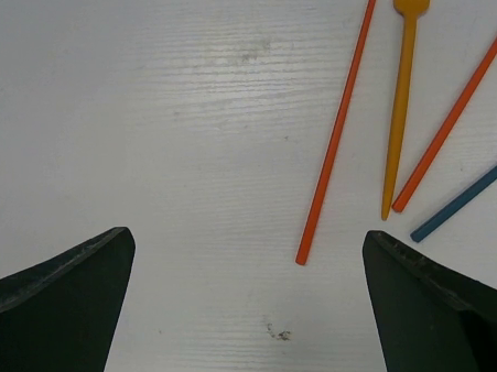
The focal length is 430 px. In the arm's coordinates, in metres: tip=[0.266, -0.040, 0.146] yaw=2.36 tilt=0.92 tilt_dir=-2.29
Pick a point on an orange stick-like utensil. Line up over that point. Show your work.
Orange stick-like utensil: at (467, 94)
Spot straight below the gripper: (274, 222)
Gap right in the picture ≈ 0.121 m
Gap up in the picture ≈ 0.081 m
Picture right, in the arm's axes = (cos(yaw), sin(yaw)) = (cos(2.36), sin(2.36)) = (-0.710, 0.704)
Picture up, in the arm's axes = (-sin(yaw), cos(yaw)) = (-0.704, -0.710)
Move = gap right × picture right + gap up × picture up = 0.121 × (-0.710, 0.704) + 0.081 × (-0.704, -0.710) = (-0.143, 0.028) m
New position = tip + move = (0.266, -0.040) + (-0.143, 0.028) = (0.123, -0.012) m
Distance to move = √((-0.143)² + 0.028²) = 0.146 m
Lined up before moving (within 0.02 m)? 0.146 ≥ 0.02, so no
